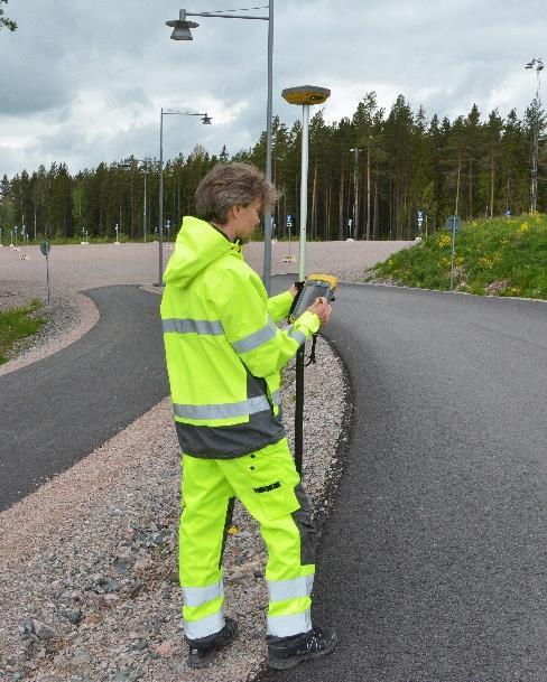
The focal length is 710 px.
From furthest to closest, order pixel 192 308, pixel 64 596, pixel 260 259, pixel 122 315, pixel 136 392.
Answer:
pixel 260 259
pixel 122 315
pixel 136 392
pixel 64 596
pixel 192 308

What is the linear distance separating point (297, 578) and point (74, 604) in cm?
198

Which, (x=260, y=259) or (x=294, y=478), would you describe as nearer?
(x=294, y=478)

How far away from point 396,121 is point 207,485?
8056 centimetres

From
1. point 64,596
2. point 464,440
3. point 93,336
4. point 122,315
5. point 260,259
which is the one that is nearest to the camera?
point 64,596

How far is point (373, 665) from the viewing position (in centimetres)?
309

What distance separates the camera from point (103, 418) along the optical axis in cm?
1012

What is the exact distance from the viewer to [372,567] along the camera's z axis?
159 inches

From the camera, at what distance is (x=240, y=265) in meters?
2.80

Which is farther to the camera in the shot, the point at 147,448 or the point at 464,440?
the point at 147,448

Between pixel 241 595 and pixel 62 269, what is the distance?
158 ft

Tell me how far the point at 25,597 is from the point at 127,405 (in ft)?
20.9

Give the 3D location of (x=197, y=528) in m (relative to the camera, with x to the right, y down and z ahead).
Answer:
(-0.33, 0.81, 3.05)

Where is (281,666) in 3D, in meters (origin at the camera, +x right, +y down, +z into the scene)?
(0.04, 1.42, 3.07)

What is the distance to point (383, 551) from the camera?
14.0ft

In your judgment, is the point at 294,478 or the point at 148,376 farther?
the point at 148,376

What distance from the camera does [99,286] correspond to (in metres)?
37.2

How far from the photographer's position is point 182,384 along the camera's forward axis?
9.80ft

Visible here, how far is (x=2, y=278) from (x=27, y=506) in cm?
3777

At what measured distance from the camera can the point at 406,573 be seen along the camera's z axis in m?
3.96

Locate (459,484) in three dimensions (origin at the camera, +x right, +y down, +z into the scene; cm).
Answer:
(141, 109, 536)

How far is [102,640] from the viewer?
3623 mm

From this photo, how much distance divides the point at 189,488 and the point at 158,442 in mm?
5170
